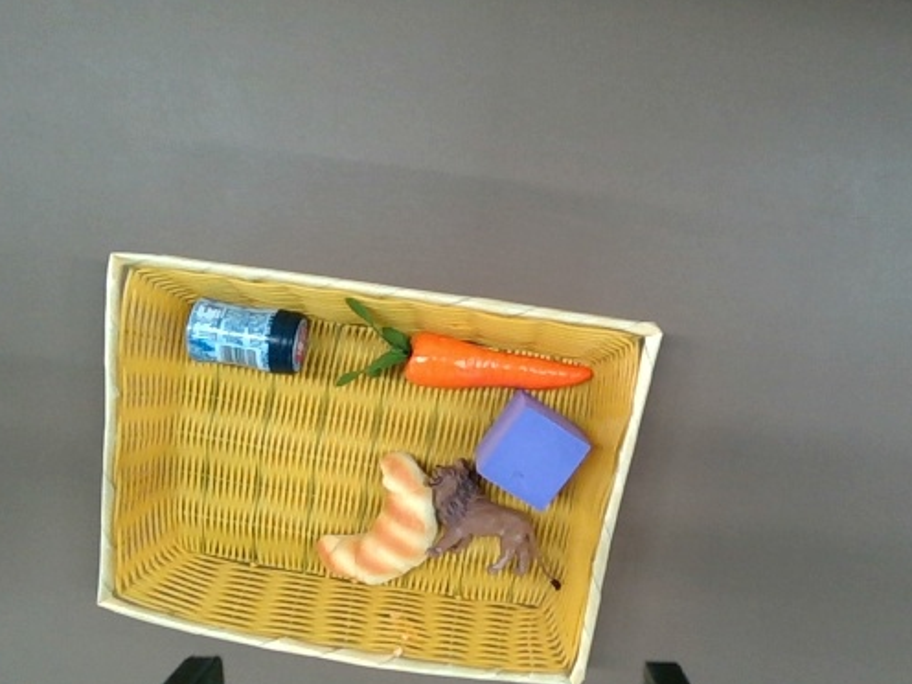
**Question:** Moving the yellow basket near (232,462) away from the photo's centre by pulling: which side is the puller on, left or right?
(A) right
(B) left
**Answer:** (B)

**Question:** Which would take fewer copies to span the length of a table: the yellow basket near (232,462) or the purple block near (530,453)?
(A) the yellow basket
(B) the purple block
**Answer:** (A)

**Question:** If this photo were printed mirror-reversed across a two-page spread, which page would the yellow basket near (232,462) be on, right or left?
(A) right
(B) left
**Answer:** (A)

